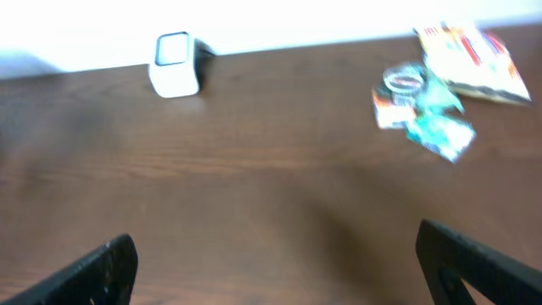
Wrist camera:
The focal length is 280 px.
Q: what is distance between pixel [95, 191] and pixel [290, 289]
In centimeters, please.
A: About 34.9 cm, straight-line.
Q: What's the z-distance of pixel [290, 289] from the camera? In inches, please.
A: Maybe 12.4 in.
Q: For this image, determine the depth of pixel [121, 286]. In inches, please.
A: That's 3.3 in.
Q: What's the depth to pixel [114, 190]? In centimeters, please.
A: Pixel [114, 190] sits about 44.3 cm away.
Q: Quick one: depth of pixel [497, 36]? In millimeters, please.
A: Approximately 569 mm.
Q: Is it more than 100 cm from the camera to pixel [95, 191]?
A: nope
